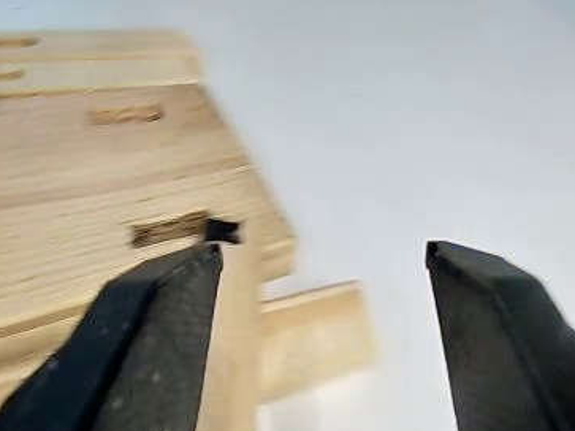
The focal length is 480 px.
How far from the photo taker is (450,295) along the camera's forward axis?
8.6cm

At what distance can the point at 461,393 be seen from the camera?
80 mm

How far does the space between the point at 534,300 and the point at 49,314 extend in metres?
0.157

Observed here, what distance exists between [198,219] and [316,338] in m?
0.071

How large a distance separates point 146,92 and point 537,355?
25.1cm

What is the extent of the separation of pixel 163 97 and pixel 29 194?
9.1 cm

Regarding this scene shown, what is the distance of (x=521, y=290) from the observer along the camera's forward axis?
6.8cm

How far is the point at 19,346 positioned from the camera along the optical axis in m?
0.164

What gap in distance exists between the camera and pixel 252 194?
8.86 inches

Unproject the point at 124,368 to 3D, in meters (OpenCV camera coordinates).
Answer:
(-0.020, 0.019, 0.063)

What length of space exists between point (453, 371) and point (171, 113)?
21.2 centimetres

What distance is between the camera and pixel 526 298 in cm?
6.7

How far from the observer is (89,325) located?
6.9 centimetres

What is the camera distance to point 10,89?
0.835 feet

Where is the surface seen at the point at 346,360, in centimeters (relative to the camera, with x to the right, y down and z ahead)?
(2.4, 5.9, 19.1)

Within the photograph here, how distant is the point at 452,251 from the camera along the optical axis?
0.301ft

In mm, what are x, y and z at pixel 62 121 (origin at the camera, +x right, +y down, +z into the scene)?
(-105, -44, 243)

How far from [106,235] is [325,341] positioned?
0.312ft
